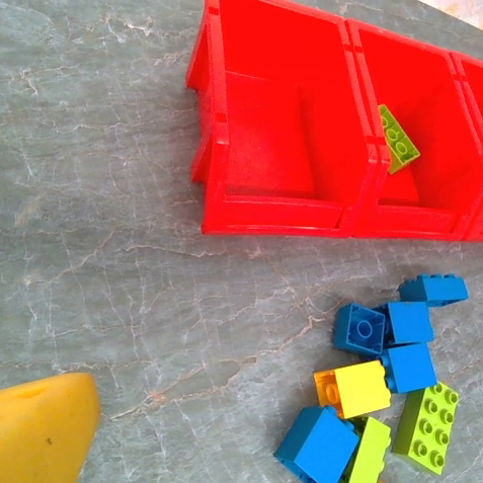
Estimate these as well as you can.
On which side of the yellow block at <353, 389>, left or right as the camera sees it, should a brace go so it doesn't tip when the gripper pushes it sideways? Right
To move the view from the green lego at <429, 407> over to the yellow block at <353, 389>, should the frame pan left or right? Left
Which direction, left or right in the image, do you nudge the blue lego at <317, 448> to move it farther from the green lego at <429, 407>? Left
